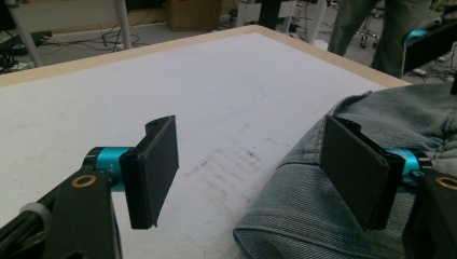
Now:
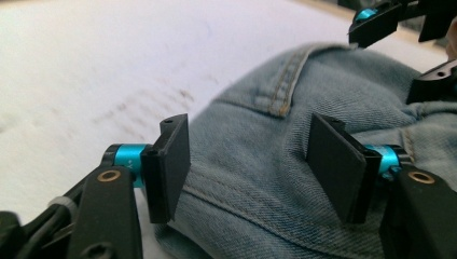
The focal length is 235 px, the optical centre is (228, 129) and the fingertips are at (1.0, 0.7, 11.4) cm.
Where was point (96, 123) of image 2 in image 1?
[187, 176]
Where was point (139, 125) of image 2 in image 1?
[220, 181]
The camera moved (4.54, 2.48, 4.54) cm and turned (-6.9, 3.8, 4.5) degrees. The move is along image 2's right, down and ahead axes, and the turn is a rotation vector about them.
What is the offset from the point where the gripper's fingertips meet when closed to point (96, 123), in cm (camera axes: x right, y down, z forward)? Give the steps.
In image 1: (187, 176)
Lens distortion: small
Without the rotation = (187, 176) rotated by (6.9, -3.8, -4.5) degrees = (174, 151)
Disparity in x = 174 − 96 = 78 px
Pixels from centre = 174 − 228 = -54 px
Depth = (focal length × move right − pixels from centre × move ahead) / disparity = (235 × 4.54 − (-54) × 4.54) / 78 = (1066.9 − (-245.16)) / 78 = 1312.06 / 78 = 16.8 cm
Right of the camera = (x − centre x) × depth / focal length = (96 − 228) × 16.8 / 235 = -9.4 cm
Down from the camera = (y − centre y) × depth / focal length = (123 − 129) × 16.8 / 235 = -0.4 cm
From the fingertips = (right, down, depth) − fingertips = (-9.4, -0.4, 16.8) − (1.0, 0.7, 11.4) = (-10.4, -1.1, 5.4) cm
Is that point where the fingertips would close? no
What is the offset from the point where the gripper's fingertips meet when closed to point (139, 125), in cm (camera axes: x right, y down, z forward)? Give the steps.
In image 1: (220, 181)
Lens distortion: small
Without the rotation = (220, 181) rotated by (6.9, -3.8, -4.5) degrees = (208, 153)
Disparity in x = 208 − 139 = 69 px
Pixels from centre = 208 − 228 = -20 px
Depth = (focal length × move right − pixels from centre × move ahead) / disparity = (235 × 4.54 − (-20) × 4.54) / 69 = (1066.9 − (-90.8)) / 69 = 1157.7 / 69 = 16.8 cm
Right of the camera = (x − centre x) × depth / focal length = (139 − 228) × 16.8 / 235 = -6.4 cm
Down from the camera = (y − centre y) × depth / focal length = (125 − 129) × 16.8 / 235 = -0.3 cm
From the fingertips = (right, down, depth) − fingertips = (-6.4, -0.3, 16.8) − (1.0, 0.7, 11.4) = (-7.4, -1.0, 5.4) cm
Is that point where the fingertips would close? no
